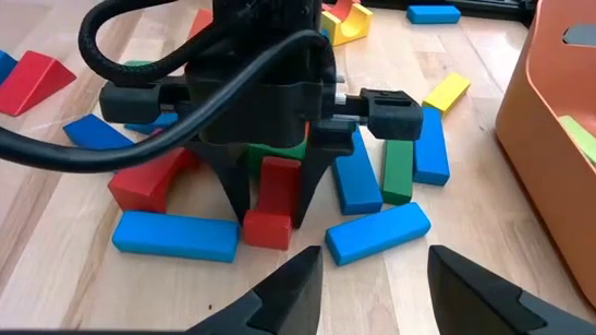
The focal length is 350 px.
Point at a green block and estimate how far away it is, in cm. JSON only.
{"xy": [397, 178], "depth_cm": 27.9}
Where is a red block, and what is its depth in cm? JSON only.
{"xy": [40, 75], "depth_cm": 29.5}
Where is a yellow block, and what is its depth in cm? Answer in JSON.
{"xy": [452, 87], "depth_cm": 37.4}
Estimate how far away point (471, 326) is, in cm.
7.7
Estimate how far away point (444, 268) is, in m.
0.091
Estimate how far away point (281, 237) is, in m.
0.230
